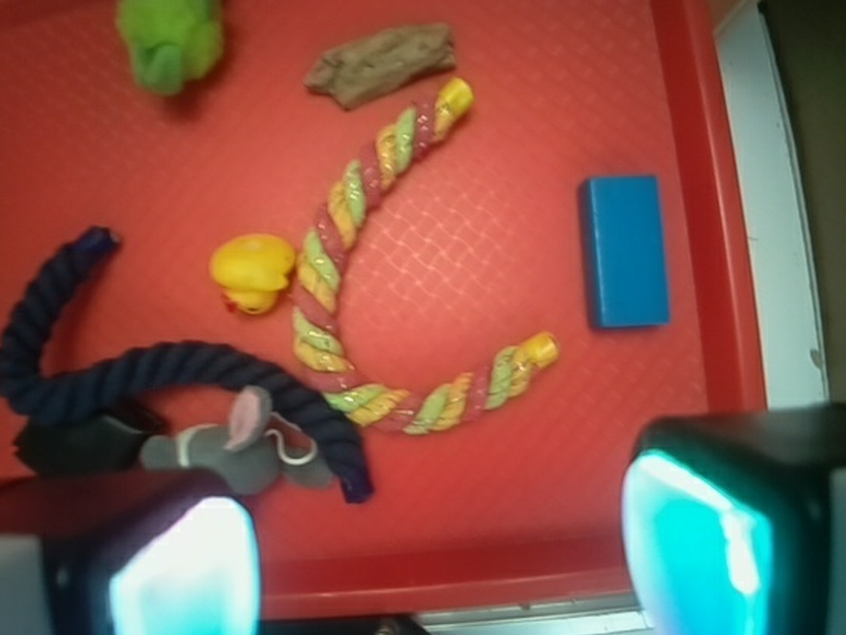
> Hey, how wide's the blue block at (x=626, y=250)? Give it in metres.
roughly 0.033 metres
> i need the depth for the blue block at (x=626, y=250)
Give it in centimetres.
roughly 20.8 centimetres
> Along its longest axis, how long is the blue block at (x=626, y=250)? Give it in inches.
roughly 2.5 inches
